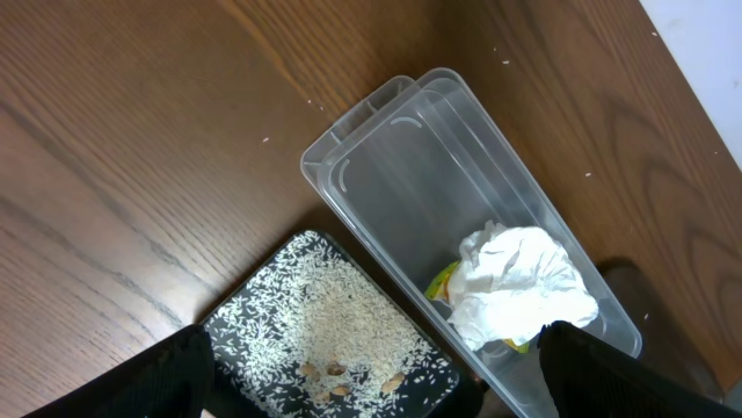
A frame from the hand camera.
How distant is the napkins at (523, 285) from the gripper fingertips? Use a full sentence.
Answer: The gap between the jaw tips and the napkins at (523, 285) is about 29.0cm.
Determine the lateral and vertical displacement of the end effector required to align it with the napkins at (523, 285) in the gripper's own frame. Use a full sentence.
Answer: The sideways and vertical offset from the gripper's axis to the napkins at (523, 285) is 13.8cm to the right and 14.3cm down.
